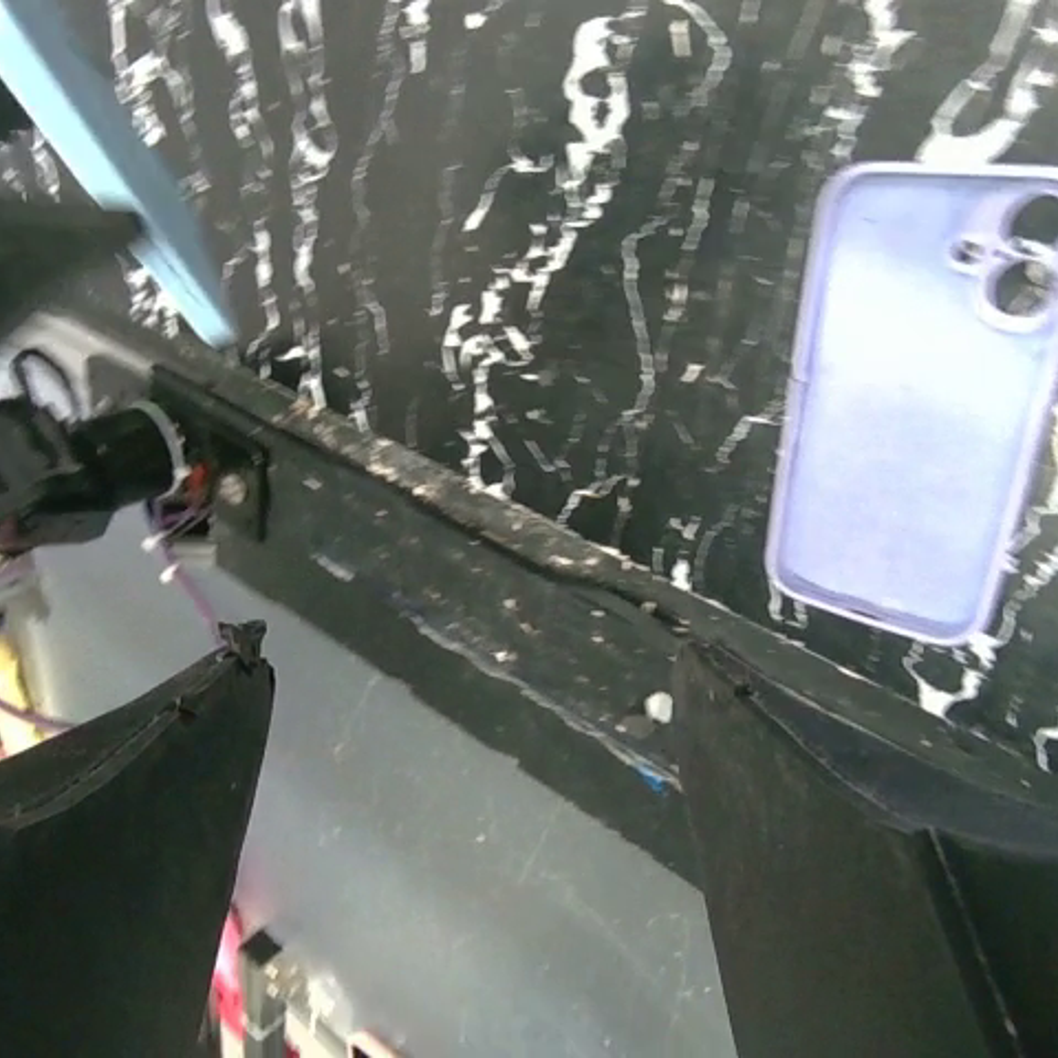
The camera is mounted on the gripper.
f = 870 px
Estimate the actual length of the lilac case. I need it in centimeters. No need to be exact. 15
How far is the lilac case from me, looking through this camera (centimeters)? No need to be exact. 27
